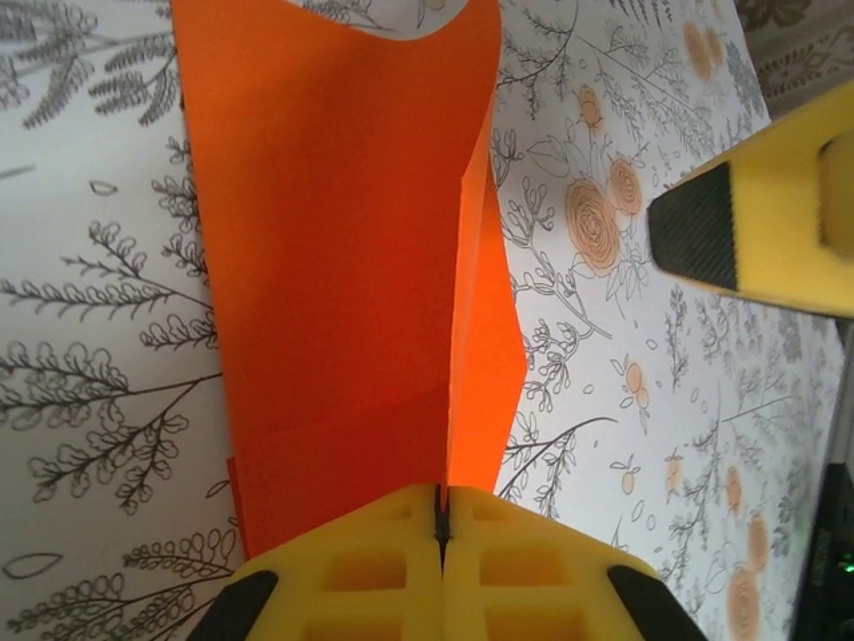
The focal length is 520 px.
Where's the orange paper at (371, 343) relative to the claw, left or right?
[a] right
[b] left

b

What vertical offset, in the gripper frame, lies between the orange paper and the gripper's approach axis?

Up by 1.6 cm.

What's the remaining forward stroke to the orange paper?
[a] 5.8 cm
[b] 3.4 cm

b

